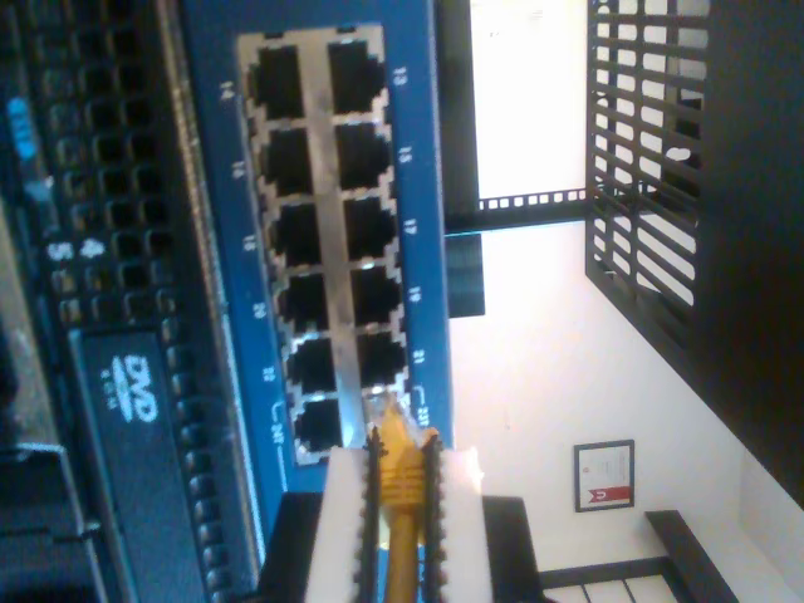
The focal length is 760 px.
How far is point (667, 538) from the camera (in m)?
3.743
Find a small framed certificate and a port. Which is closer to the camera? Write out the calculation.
Small framed certificate: at (604, 465), depth ~ 379.4 cm
Port: at (369, 225), depth ~ 15.1 cm
Comparison: 15.1 < 379.4
Answer: port
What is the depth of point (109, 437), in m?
0.149
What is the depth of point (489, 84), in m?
2.633
